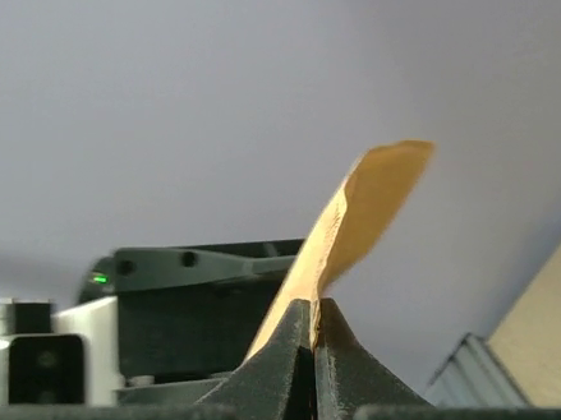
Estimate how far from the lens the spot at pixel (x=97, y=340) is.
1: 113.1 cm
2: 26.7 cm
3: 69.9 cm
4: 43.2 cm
2

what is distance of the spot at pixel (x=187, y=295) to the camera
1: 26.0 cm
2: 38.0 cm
1

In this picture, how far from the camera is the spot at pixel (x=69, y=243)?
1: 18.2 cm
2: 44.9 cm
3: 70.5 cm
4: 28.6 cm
3

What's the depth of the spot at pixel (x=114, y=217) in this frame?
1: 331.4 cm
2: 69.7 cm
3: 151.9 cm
2

